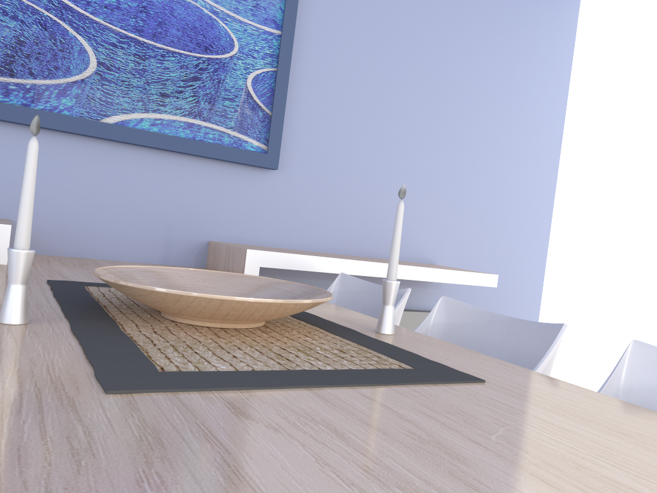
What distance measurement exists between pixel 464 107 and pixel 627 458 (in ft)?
8.99

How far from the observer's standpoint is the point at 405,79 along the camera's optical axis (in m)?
2.95

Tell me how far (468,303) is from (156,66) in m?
2.09

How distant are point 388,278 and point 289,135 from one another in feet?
4.92

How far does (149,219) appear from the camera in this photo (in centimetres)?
237

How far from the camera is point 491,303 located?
3.37 m

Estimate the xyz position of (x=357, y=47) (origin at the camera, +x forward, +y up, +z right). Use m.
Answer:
(2.80, 0.98, 0.14)

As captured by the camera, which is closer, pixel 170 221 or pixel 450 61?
pixel 170 221

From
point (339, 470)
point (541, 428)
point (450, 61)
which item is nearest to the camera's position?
point (339, 470)

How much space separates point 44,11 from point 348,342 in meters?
1.77

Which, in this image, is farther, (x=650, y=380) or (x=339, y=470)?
(x=650, y=380)

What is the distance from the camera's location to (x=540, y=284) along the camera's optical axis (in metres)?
3.57

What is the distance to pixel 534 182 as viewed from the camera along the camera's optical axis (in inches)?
137

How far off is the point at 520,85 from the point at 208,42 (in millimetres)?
1903

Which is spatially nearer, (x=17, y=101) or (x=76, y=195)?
(x=17, y=101)

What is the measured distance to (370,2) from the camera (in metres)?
2.81

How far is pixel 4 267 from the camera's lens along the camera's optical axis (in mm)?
1665

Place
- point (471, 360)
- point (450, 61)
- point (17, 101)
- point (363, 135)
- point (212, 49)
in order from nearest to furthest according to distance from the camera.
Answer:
point (471, 360) → point (17, 101) → point (212, 49) → point (363, 135) → point (450, 61)

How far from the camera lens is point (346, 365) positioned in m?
0.93

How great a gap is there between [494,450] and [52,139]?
2.09 metres

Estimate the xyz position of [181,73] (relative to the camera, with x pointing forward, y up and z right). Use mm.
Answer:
(2324, 706, -599)

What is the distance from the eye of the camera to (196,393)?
684 mm

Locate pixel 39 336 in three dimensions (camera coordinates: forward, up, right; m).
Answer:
(0.87, -0.14, -0.44)
